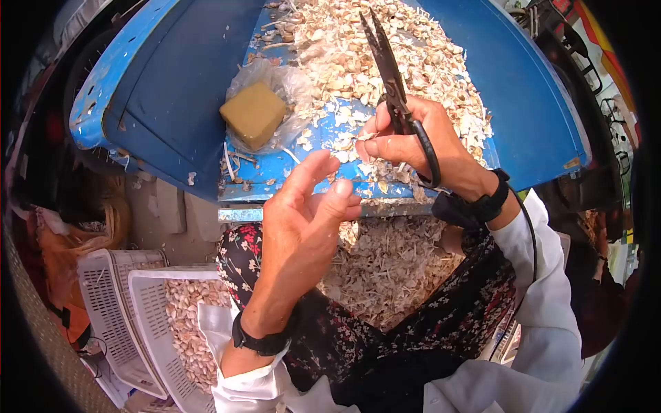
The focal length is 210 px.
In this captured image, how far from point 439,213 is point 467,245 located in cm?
31.6

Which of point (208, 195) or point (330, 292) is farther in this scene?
point (330, 292)

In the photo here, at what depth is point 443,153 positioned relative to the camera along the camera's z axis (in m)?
0.166

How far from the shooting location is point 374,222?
545mm

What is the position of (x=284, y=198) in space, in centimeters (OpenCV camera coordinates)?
(-3.2, 0.1, 16.8)

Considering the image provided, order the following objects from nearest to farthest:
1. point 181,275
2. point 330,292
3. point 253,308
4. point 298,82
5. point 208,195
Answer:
point 253,308, point 208,195, point 298,82, point 181,275, point 330,292

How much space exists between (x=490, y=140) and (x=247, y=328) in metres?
0.586

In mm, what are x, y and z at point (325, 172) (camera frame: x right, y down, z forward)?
(0, -26, 219)

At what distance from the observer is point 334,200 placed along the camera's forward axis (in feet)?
0.568

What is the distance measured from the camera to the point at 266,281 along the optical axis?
163mm

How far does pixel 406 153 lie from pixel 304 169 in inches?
3.60

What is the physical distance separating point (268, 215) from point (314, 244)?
0.145 ft

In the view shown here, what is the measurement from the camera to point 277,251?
6.25 inches

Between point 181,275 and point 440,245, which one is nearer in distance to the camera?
point 181,275

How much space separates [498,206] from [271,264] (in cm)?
23.8

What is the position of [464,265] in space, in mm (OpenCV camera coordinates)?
(289, 143, 351)

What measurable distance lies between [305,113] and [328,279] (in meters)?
0.452

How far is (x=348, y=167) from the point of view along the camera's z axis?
1.104 feet

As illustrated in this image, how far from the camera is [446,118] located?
16.9 centimetres

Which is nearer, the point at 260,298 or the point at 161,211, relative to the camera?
the point at 260,298

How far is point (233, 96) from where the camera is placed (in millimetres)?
309

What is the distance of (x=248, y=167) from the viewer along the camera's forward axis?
32.4 centimetres

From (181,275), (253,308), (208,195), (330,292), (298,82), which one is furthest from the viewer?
(330,292)
